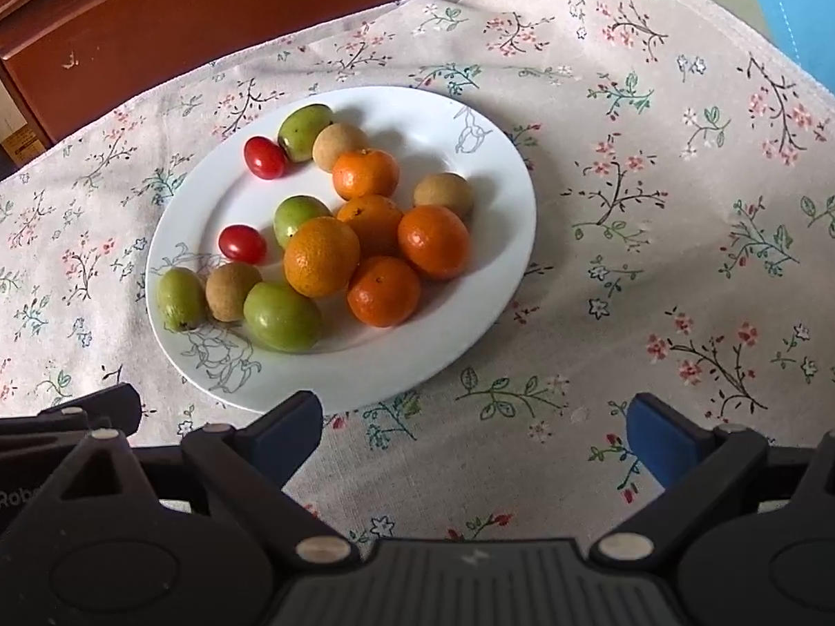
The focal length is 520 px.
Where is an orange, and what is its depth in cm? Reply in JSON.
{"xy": [382, 297], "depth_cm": 20.5}
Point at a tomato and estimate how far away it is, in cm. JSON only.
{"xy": [264, 157], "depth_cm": 26.5}
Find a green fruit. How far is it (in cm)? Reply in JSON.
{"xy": [282, 319], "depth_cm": 20.1}
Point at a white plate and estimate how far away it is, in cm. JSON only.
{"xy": [360, 366], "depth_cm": 20.5}
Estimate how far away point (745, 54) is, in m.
0.205
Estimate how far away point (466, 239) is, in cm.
21.6
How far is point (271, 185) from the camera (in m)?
0.273
